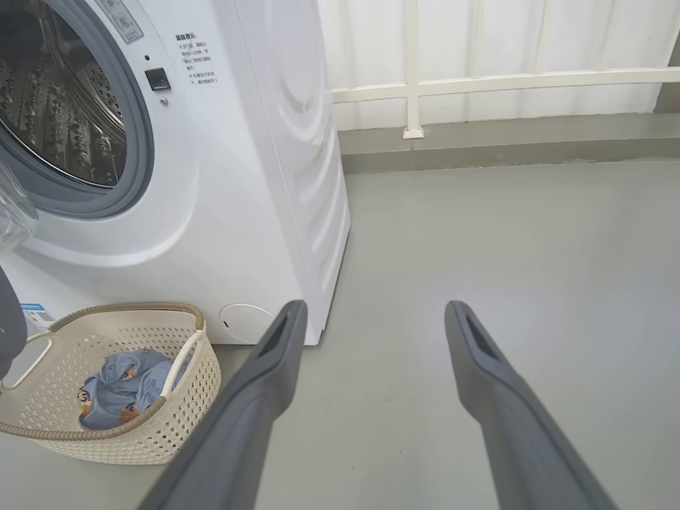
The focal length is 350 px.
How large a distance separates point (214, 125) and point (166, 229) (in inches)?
7.75

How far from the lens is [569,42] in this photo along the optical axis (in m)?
0.982

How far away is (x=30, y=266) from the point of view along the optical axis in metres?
0.591

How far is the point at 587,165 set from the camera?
1.040m

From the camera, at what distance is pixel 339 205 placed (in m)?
0.797

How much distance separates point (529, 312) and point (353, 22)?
3.205ft

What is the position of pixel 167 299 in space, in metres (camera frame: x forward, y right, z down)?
(0.597, -0.287, 0.076)

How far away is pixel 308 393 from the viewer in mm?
573

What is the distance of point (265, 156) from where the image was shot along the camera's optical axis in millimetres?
421

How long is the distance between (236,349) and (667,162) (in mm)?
1331

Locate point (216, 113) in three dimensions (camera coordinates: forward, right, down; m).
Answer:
(0.380, -0.132, -0.152)

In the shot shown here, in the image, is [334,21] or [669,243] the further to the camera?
[334,21]

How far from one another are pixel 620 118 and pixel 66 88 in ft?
4.938

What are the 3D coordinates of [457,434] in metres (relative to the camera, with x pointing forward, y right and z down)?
(0.478, 0.165, 0.254)

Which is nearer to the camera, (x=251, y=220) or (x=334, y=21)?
(x=251, y=220)

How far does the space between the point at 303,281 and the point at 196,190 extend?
20.1 centimetres

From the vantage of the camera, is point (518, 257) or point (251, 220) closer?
point (251, 220)

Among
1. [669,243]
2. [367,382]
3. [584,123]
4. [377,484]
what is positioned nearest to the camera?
[377,484]

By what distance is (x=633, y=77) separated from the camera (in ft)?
3.157

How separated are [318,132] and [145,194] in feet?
0.966

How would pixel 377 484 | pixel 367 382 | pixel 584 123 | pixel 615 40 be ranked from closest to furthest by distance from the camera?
1. pixel 377 484
2. pixel 367 382
3. pixel 615 40
4. pixel 584 123

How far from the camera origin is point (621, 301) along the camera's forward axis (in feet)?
2.004

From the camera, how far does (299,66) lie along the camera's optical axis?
20.46 inches
